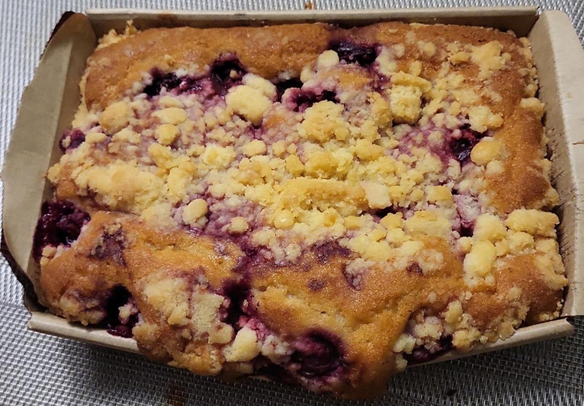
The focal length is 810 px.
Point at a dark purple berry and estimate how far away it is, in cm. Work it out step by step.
Position in the image: (58, 225)
Opposite edges: (33, 249), (77, 207)
Size in pixels = sqrt((77 - 33)^2 + (249 - 207)^2) = 61 px
True size ≈ 2.2 cm
Distance = focal length * true size / size in pixels = 810 * 2.2 / 61 = 29.2 cm
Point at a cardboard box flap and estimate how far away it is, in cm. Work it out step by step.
Position in the image: (345, 16)
Opposite edges: (89, 16), (534, 16)
Size in pixels = 534 - 89 = 445 px
True size ≈ 16.7 cm
Distance = focal length * true size / size in pixels = 810 * 16.7 / 445 = 30.4 cm
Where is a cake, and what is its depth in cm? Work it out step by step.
Position in the image: (303, 198)
Opposite edges: (41, 210), (556, 194)
Size in pixels = sqrt((556 - 41)^2 + (210 - 194)^2) = 515 px
True size ≈ 17.9 cm
Distance = focal length * true size / size in pixels = 810 * 17.9 / 515 = 28.2 cm
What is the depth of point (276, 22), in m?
0.305
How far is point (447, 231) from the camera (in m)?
0.275
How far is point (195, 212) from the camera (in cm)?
27.7
